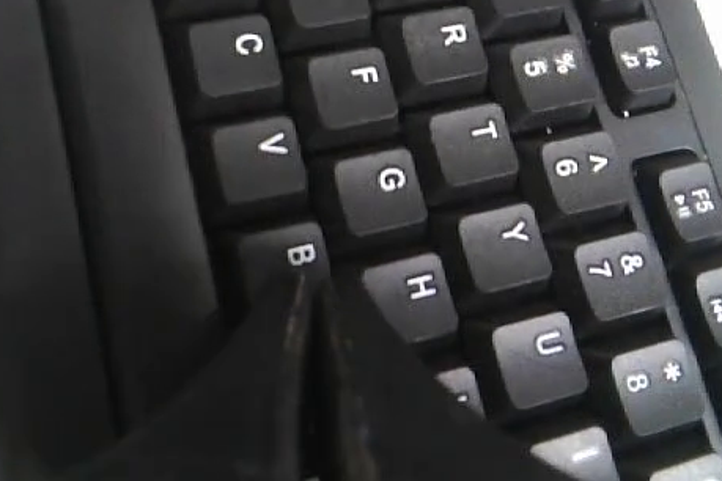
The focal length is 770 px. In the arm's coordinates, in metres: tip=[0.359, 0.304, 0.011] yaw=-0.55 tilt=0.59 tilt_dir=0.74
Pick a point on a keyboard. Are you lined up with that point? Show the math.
Keyboard: pixel (379, 52)
Where the gripper would land: (309, 365)
Gap right in the image ≈ 0.011 m
Gap up in the image ≈ 0.054 m
Image right, in the arm's axes = (cos(yaw), sin(yaw)) = (cos(-0.55), sin(-0.55)) = (0.853, -0.523)
Image up, in the arm's axes = (-sin(yaw), cos(yaw)) = (0.523, 0.853)
Move = gap right × image right + gap up × image up = 0.011 × (0.853, -0.523) + 0.054 × (0.523, 0.853) = (0.038, 0.040) m
New position = tip + move = (0.359, 0.304) + (0.038, 0.040) = (0.397, 0.344) m
Distance to move = √(0.038² + 0.040²) = 0.055 m
Lined up (within 0.02 m)? 0.055 ≥ 0.02, so no
